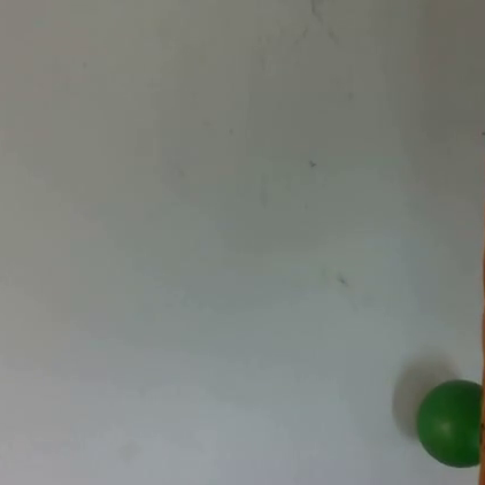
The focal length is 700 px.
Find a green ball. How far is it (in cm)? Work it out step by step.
Position in the image: (449, 413)
Edges: (446, 464), (451, 381)
Apparent size = sqrt((451 - 446)^2 + (464 - 381)^2) = 83 px
Real size: about 4.2 cm
Depth = focal length * real size / apparent size = 700 * 4.2 / 83 = 35.4 cm
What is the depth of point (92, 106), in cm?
29.5
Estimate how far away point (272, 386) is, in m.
0.342
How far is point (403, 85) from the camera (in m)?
0.357
